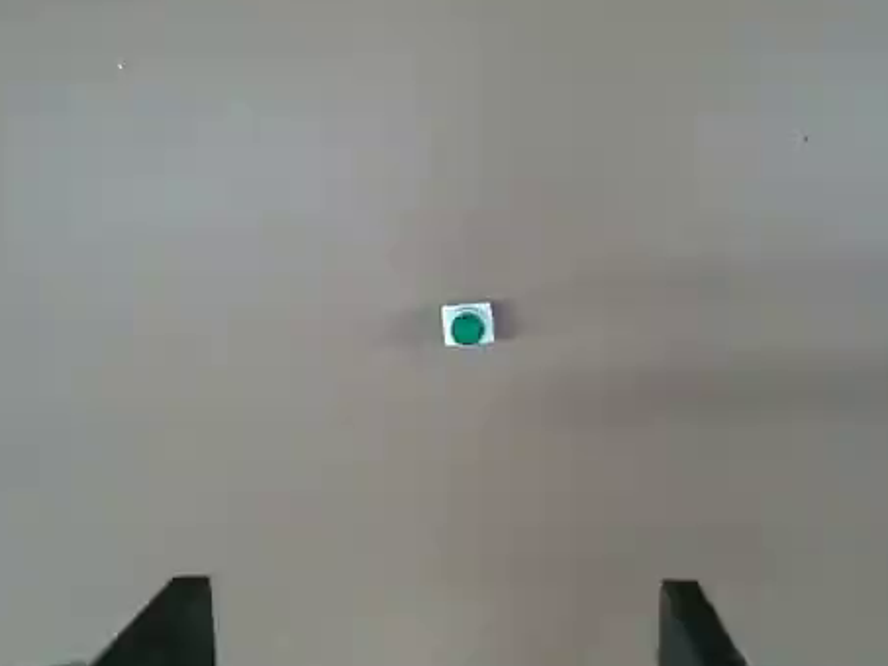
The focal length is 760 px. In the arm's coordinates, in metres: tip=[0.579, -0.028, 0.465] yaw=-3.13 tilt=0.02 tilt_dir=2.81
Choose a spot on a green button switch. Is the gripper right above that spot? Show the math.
Green button switch: pixel (465, 324)
Going straight down, the gripper lands at: (467, 341)
Offset right in the picture ≈ -0.002 m
Offset up in the picture ≈ 0.012 m
Picture right, in the arm's axes = (cos(yaw), sin(yaw)) = (cos(-3.13), sin(-3.13)) = (-1.000, -0.012)
Picture up, in the arm's axes = (-sin(yaw), cos(yaw)) = (0.012, -1.000)
Move = offset right × picture right + offset up × picture up = -0.002 × (-1.000, -0.012) + 0.012 × (0.012, -1.000) = (0.002, -0.012) m
New position = tip + move = (0.579, -0.028) + (0.002, -0.012) = (0.581, -0.040) m
Length of the move = √(0.002² + (-0.012)²) = 0.012 m
Lined up (within 0.02 m)? 0.012 < 0.02, so yes
